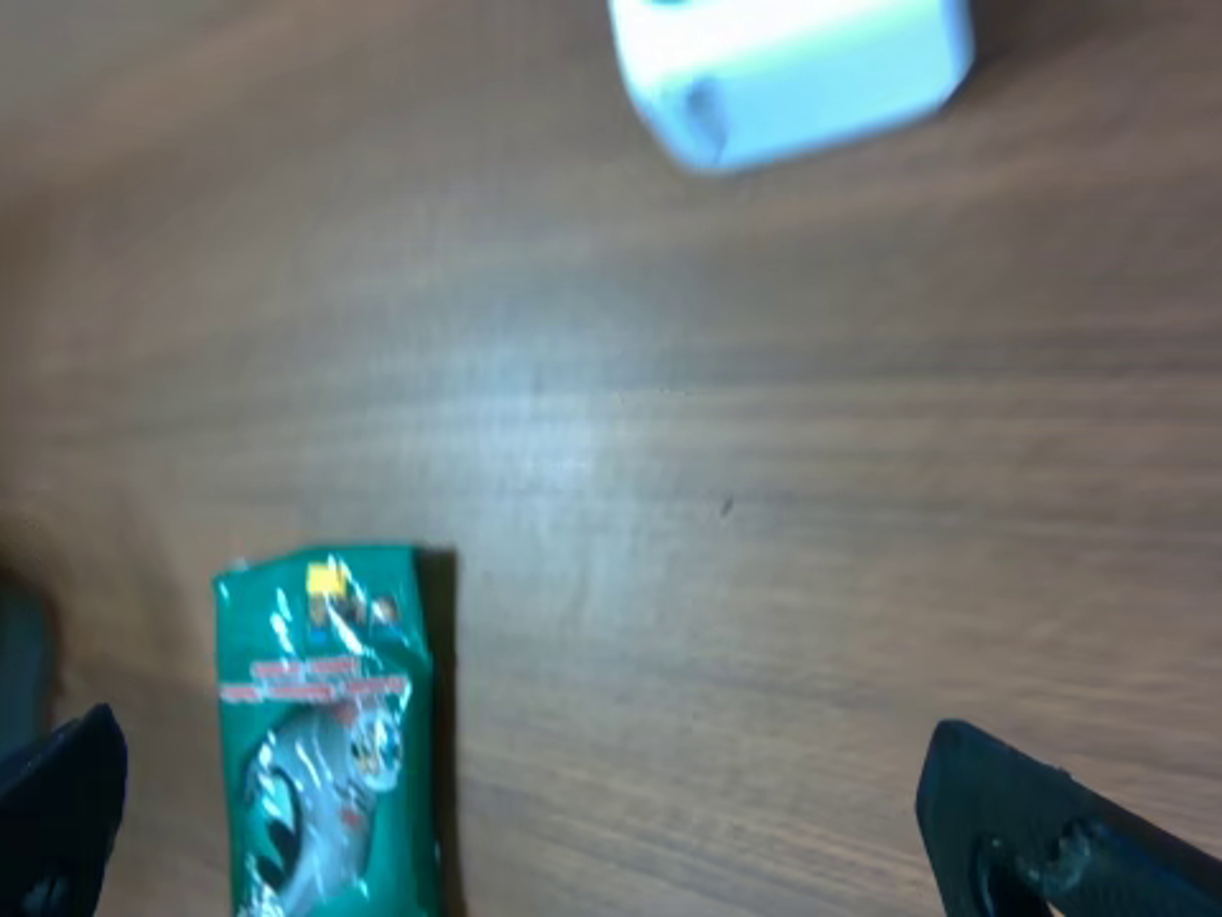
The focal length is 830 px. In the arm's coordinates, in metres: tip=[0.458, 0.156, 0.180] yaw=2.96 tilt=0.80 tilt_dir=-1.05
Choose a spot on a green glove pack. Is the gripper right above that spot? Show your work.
Green glove pack: pixel (322, 638)
Spot straight below the gripper: (865, 652)
Error right in the image ≈ -0.217 m
Error up in the image ≈ -0.004 m
Image right, in the arm's axes = (cos(yaw), sin(yaw)) = (cos(2.96), sin(2.96)) = (-0.984, 0.181)
Image up, in the arm's axes = (-sin(yaw), cos(yaw)) = (-0.181, -0.984)
Move = error right * image right + error up * image up = -0.217 * (-0.984, 0.181) + (-0.004) * (-0.181, -0.984) = (0.214, -0.035) m
Goal = tip + move = (0.458, 0.156) + (0.214, -0.035) = (0.672, 0.121) m
Length of the move = sqrt(0.214^2 + (-0.035)^2) = 0.217 m
Lined up (within 0.02 m)? 0.217 >= 0.02, so no
